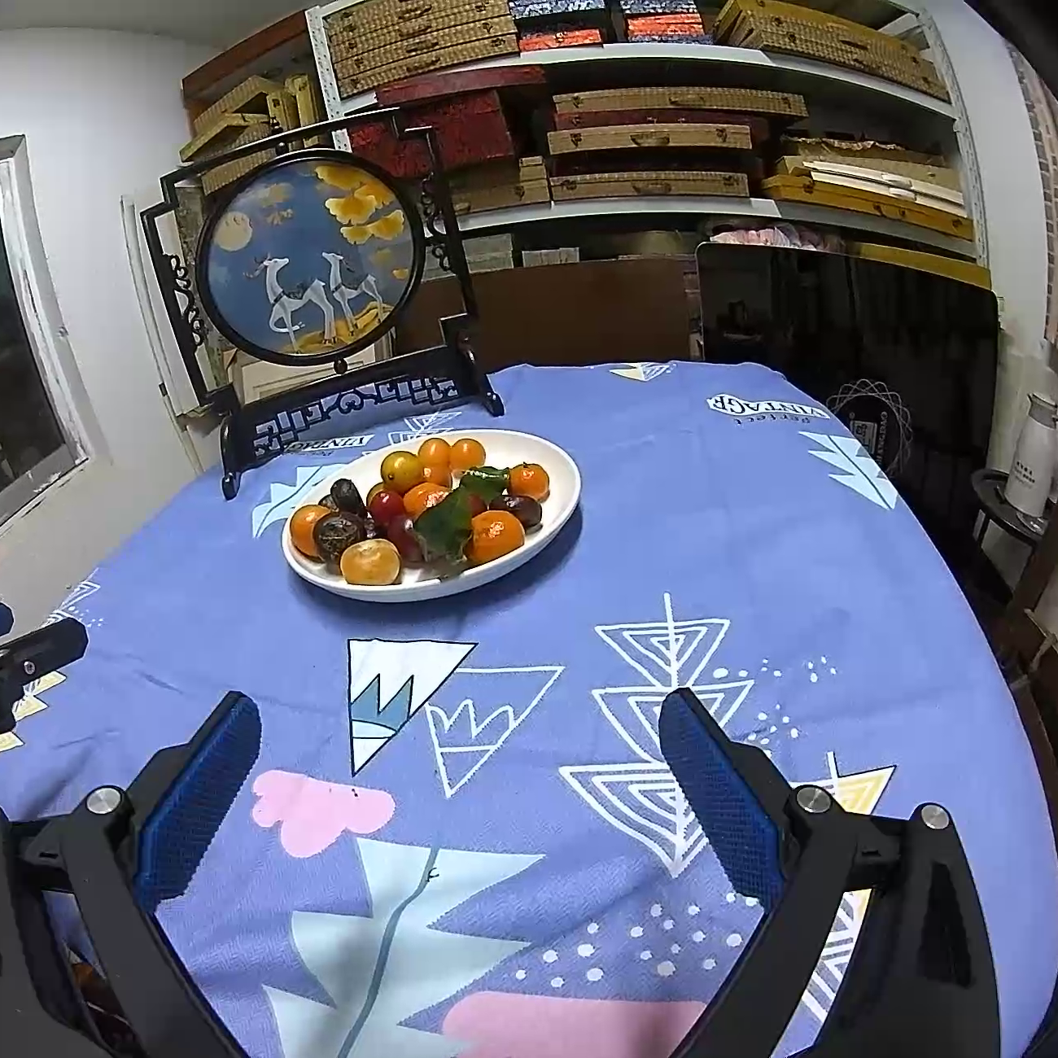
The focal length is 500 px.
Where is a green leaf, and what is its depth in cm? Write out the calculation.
Pixel: (442, 526)
Endpoints: (435, 505), (463, 556)
Size in the image = sqrt((463 - 435)^2 + (556 - 505)^2) = 58 px
Physical size ≈ 4.1 cm
Distance from the camera = focal length * physical size / size in the image = 500 * 4.1 / 58 = 35.3 cm
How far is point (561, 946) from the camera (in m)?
0.154
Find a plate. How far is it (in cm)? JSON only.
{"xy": [505, 446], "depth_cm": 49.5}
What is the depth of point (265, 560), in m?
0.458
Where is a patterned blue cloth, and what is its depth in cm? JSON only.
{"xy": [509, 880], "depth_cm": 18.7}
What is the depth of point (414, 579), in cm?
37.8
